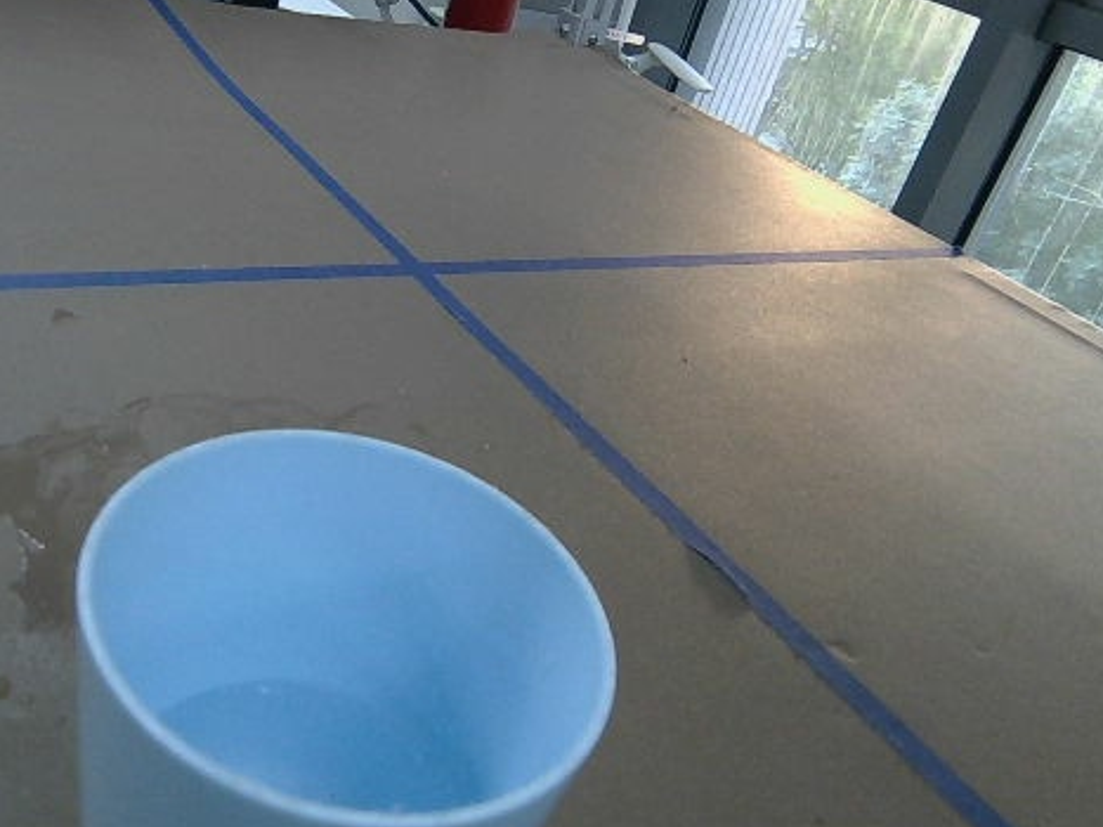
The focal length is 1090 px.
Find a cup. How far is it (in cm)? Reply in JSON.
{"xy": [350, 658], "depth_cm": 19.9}
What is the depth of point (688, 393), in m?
0.421
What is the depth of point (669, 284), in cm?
51.6
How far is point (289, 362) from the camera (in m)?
0.374
